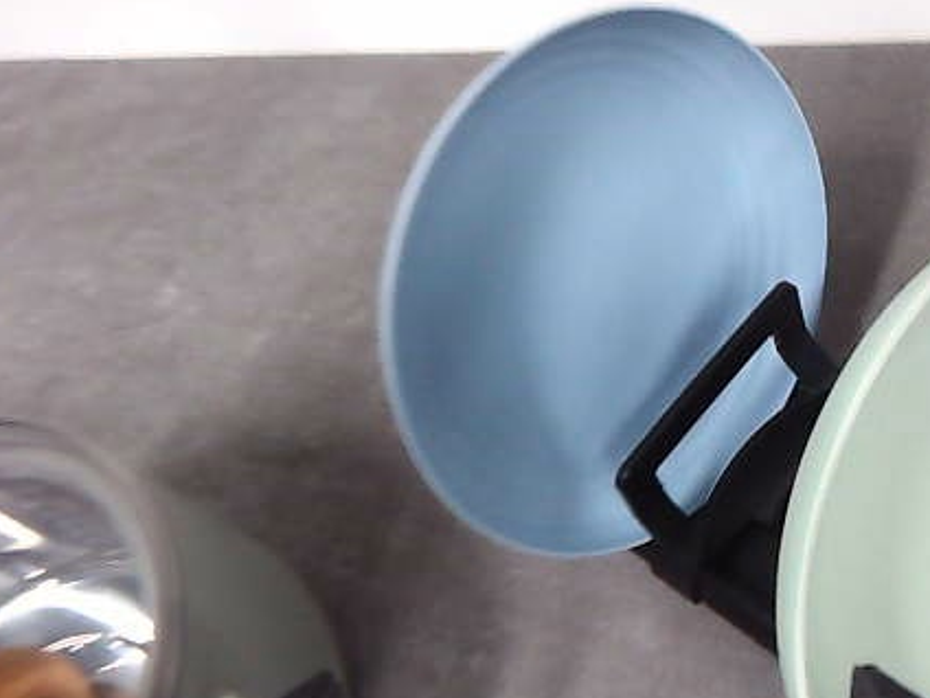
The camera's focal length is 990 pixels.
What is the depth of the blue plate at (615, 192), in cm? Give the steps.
Actual size ≈ 19.1 cm
Edge pixels: (428, 480), (755, 51)
Size in pixels = √((755 − 428)² + (480 − 51)²) = 539 px
Distance from the camera = focal length × actual size ÷ size in pixels = 990 × 19.1 ÷ 539 = 35.1 cm
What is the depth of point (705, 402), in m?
0.376
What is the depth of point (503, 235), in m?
0.343
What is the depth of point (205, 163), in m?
0.643
